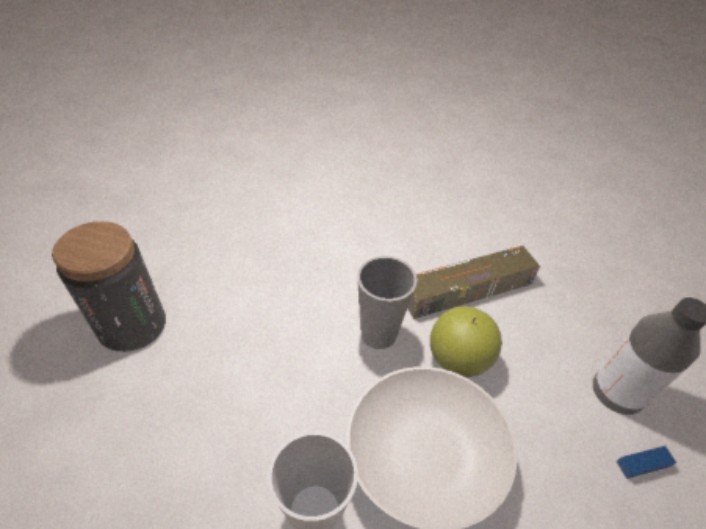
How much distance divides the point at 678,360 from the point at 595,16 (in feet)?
3.838

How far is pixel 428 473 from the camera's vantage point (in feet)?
1.637

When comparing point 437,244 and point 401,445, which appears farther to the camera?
point 437,244

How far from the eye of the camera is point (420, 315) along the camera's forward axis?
2.092 feet

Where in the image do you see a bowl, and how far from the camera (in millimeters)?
(432,448), 518 millimeters

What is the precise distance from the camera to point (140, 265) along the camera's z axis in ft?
1.743

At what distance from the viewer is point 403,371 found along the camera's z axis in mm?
542

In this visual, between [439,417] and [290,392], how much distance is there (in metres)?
0.170

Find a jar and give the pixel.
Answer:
(110, 285)

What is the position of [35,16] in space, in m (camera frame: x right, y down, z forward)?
(-0.709, -0.548, 1.172)

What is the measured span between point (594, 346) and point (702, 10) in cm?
128.6

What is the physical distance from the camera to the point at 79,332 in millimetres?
603

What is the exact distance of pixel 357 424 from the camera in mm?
507

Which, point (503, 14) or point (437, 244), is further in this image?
point (503, 14)

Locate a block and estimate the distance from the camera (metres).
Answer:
[645,462], 0.508 metres

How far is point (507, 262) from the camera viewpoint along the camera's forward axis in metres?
0.664

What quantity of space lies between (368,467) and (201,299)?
0.307 metres

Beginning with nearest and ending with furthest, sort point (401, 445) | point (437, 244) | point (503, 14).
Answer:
point (401, 445) < point (437, 244) < point (503, 14)

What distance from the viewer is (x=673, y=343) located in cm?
47.5

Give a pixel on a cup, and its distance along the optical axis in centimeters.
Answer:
[313, 482], 48.1 centimeters

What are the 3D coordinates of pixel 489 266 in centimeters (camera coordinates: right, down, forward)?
(17.9, 0.5, 65.6)
